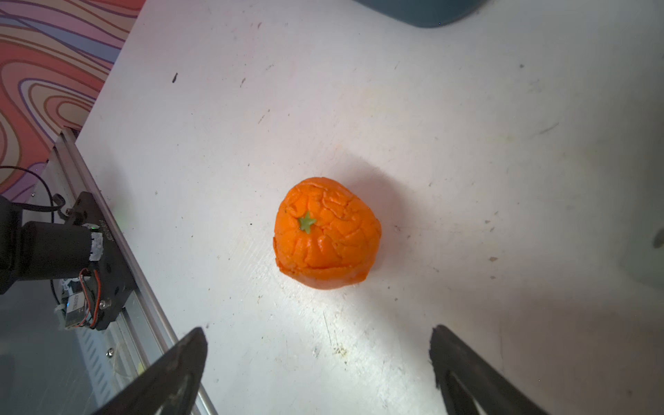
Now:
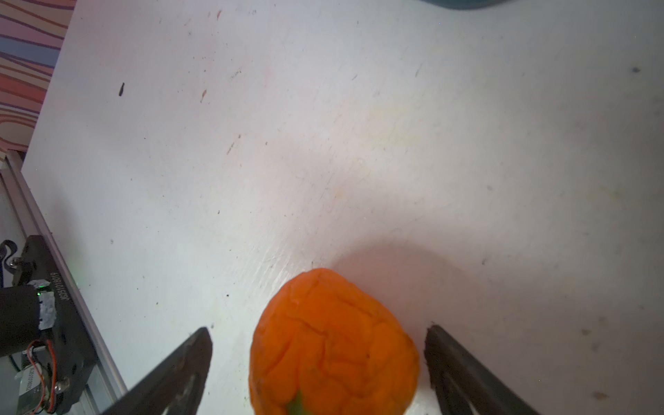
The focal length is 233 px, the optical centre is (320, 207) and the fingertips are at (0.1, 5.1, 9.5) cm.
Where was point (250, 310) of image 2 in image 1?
[267, 232]
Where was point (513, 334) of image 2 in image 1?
[445, 228]
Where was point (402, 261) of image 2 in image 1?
[379, 188]
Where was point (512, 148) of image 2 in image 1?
[450, 113]
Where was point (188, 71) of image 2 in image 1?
[231, 65]
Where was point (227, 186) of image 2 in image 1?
[256, 145]
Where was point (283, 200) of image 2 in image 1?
[298, 153]
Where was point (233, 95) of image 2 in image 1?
[266, 82]
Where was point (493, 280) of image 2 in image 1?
[435, 195]
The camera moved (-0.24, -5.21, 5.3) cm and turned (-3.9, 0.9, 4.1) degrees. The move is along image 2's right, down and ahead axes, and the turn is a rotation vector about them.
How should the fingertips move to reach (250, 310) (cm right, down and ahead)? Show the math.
Same point in image 1: (267, 232)
Lens distortion: small
Corrected for the turn = (267, 232) rotated by (3.9, -0.9, -4.1) degrees = (265, 220)
Disparity in y = 220 - 310 = -90 px
Pixels from centre = 220 - 207 = 13 px
Depth = (focal length * move down - pixels from centre * move ahead) / disparity = (233 * (-5.21) - 13 * 5.3) / (-90) = (-1213.93 - 68.9) / (-90) = -1282.83 / (-90) = 14.3 cm
Right of the camera ~ -4.3 cm
Down from the camera ~ 5.8 cm
Offset = (right, down, depth) - fingertips = (-4.3, 5.8, 14.3) - (0.1, 5.1, 9.5) = (-4.4, 0.7, 4.8) cm
Between the fingers? no
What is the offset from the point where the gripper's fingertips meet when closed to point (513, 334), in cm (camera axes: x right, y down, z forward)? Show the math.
Same point in image 1: (445, 228)
Lens distortion: small
Corrected for the turn = (445, 228) rotated by (3.9, -0.9, -4.1) degrees = (441, 203)
Disparity in y = 203 - 334 = -131 px
Pixels from centre = 203 - 207 = -4 px
Depth = (focal length * move down - pixels from centre * move ahead) / disparity = (233 * (-5.21) - (-4) * 5.3) / (-131) = (-1213.93 - (-21.2)) / (-131) = -1192.73 / (-131) = 9.1 cm
Right of the camera ~ 7.6 cm
Down from the camera ~ 4.6 cm
Offset = (right, down, depth) - fingertips = (7.6, 4.6, 9.1) - (0.1, 5.1, 9.5) = (7.5, -0.5, -0.4) cm
Between the fingers? no
